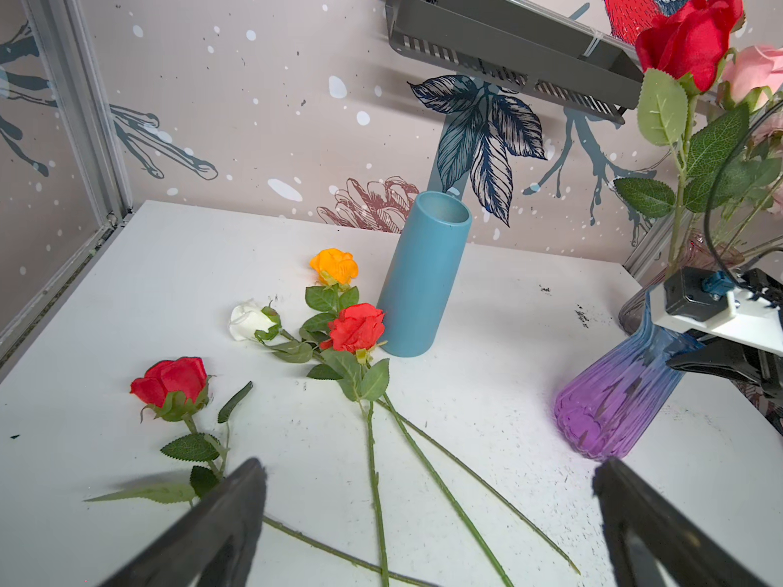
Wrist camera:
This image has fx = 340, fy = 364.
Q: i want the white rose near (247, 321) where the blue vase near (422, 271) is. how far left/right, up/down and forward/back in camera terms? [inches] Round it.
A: Right: 9 inches / up: 2 inches / back: 1 inch.
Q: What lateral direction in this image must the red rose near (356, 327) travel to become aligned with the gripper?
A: Right.
